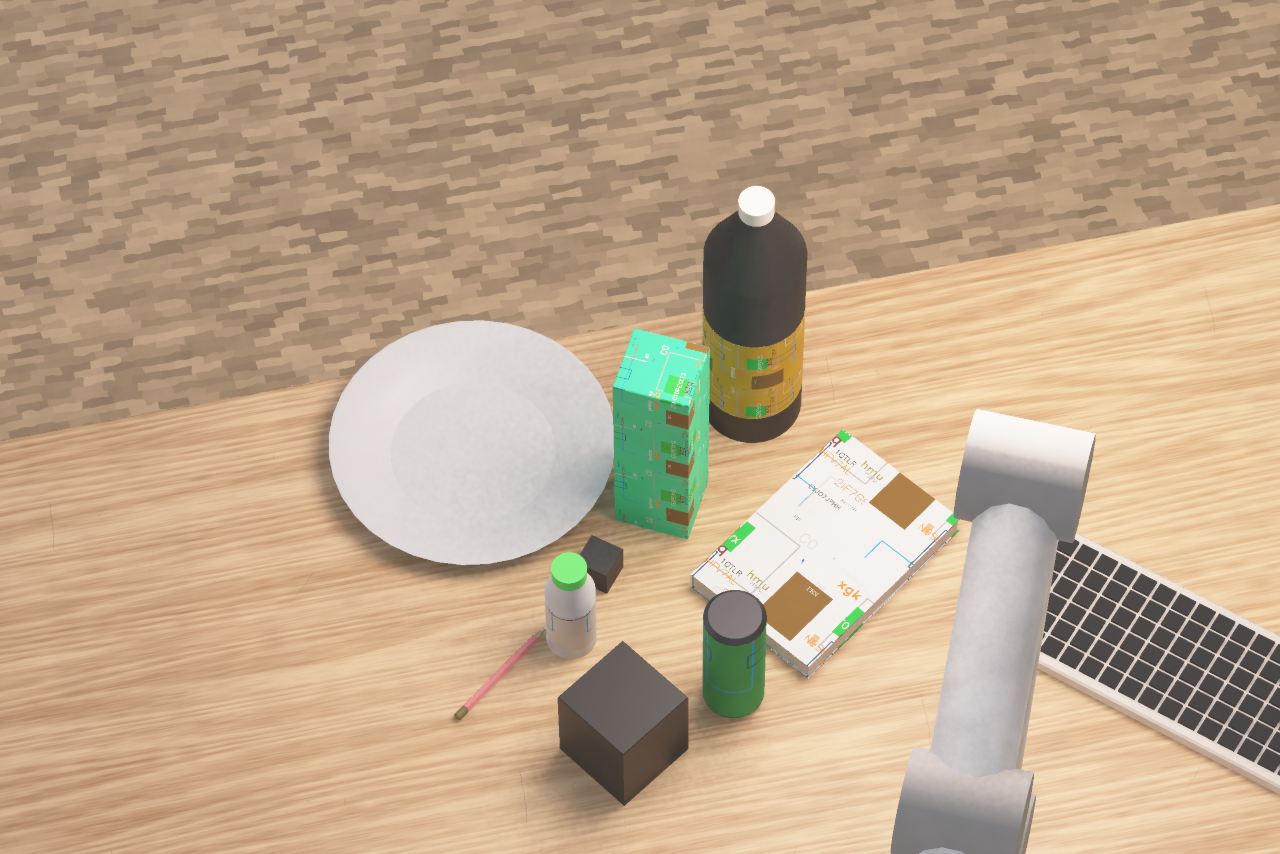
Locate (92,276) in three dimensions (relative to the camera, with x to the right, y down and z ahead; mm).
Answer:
(-584, -161, 5124)

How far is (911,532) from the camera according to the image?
4.15m

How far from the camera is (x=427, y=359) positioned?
13.960 ft

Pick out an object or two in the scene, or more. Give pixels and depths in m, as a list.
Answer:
- block [602,562]: 4.124 m
- box [623,723]: 3.972 m

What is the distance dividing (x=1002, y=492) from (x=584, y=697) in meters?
0.57

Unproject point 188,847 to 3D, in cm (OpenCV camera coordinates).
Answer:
(-37.8, 35.2, 401.7)

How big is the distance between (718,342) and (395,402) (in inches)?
12.43

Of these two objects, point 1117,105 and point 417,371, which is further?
point 1117,105

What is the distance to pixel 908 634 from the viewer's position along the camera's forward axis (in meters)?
4.12

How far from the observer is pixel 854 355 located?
14.011 feet

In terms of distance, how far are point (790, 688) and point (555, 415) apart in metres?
0.34

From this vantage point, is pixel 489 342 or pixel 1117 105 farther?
pixel 1117 105

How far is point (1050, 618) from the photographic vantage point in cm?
410.8

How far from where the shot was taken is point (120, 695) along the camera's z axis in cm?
409.3

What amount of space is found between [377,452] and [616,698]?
1.215ft

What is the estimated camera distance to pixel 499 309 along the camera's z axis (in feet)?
16.73

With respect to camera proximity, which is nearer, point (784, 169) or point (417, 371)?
point (417, 371)

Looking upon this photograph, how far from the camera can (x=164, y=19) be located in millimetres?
5303
